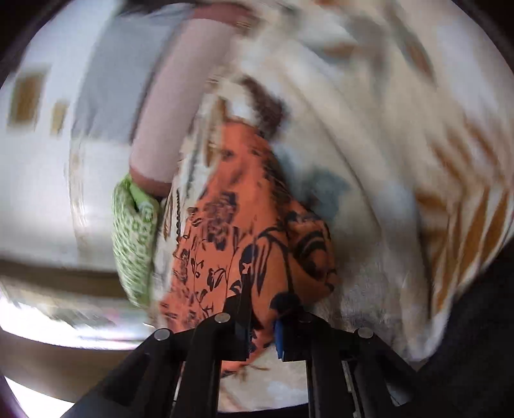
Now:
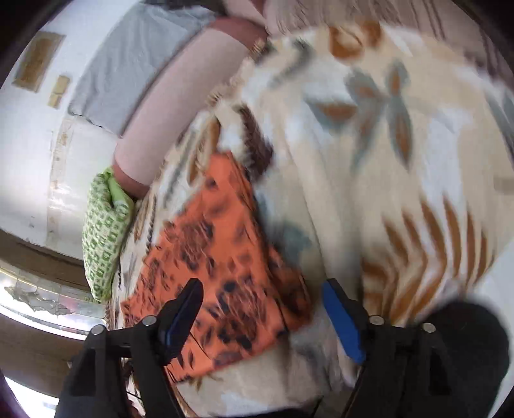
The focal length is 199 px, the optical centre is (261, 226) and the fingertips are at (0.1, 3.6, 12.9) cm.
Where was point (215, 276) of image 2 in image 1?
[240, 245]
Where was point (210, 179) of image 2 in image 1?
[226, 152]
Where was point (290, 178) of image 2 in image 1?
[310, 122]
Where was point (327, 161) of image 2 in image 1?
[346, 93]
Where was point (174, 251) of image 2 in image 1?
[200, 234]
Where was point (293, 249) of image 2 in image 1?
[329, 196]
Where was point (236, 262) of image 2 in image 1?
[259, 223]
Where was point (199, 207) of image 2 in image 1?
[218, 181]
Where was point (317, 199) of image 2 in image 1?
[346, 135]
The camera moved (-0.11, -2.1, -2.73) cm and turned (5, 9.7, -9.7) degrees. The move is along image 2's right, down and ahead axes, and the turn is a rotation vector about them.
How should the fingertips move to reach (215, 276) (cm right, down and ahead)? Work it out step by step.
In image 1: (240, 245)
Lens distortion: too large to triangulate
Depth ≈ 19.4 cm
Right of the camera ≈ -4.6 cm
Down from the camera ≈ 5.1 cm
From the fingertips = (right, down, depth) − fingertips = (-4.6, 5.1, 19.4) − (0.1, 3.6, 12.9) = (-4.7, 1.5, 6.5) cm
Between the fingers? no
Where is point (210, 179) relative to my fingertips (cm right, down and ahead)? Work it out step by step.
In image 1: (226, 152)
Lens distortion: too large to triangulate
Depth ≈ 27.1 cm
Right of the camera ≈ -7.2 cm
Down from the camera ≈ -6.6 cm
From the fingertips = (right, down, depth) − fingertips = (-7.2, -6.6, 27.1) − (0.1, 3.6, 12.9) = (-7.3, -10.2, 14.2) cm
Between the fingers? no
